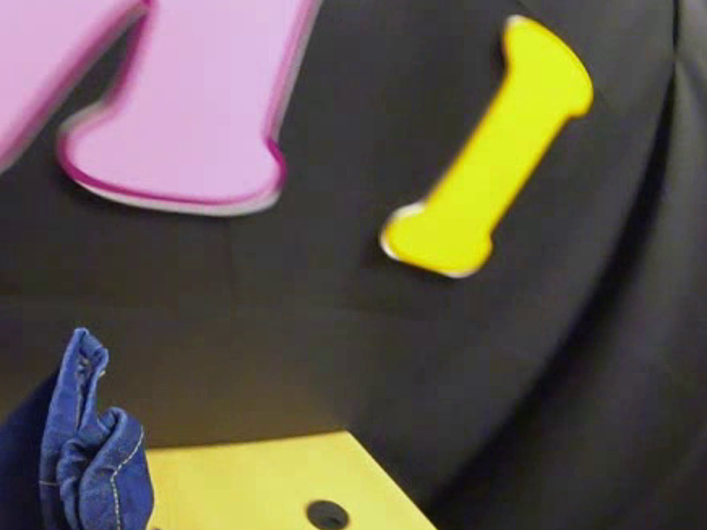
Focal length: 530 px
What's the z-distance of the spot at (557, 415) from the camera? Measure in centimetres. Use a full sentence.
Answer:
In this image, the depth of the spot at (557, 415) is roughly 72.0 cm.
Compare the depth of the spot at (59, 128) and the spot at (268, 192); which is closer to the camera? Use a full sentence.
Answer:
Weighing the spot at (59, 128) against the spot at (268, 192) for camera distance, the nearer is the spot at (59, 128).
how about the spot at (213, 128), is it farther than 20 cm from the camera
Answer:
yep
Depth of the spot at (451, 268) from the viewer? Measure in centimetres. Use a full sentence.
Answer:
The distance from the camera to the spot at (451, 268) is 50.7 cm.
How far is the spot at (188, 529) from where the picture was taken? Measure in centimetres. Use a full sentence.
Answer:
From the viewpoint of this photo, the spot at (188, 529) is 40.7 cm away.
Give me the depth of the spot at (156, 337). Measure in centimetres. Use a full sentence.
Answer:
Along the camera's viewing axis, the spot at (156, 337) is 36.4 cm out.
